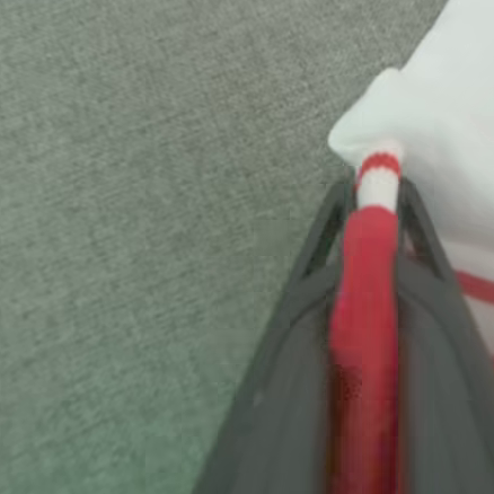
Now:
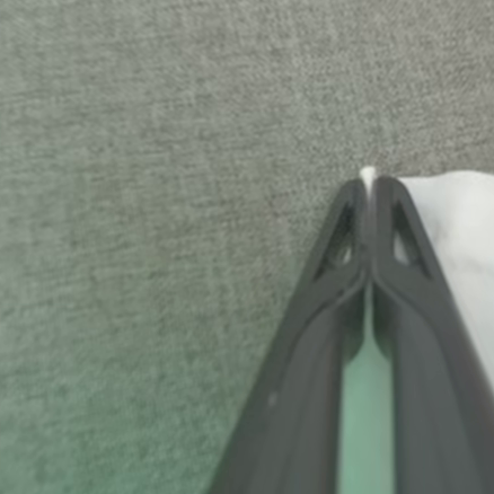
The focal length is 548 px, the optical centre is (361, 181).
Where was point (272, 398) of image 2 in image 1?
on the gripper
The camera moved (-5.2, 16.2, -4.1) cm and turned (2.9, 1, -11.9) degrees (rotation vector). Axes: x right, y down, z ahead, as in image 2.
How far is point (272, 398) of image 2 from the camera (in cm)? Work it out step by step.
Same point in image 1: it moves with the camera, so can't triangulate
Depth ≈ 6.5 cm
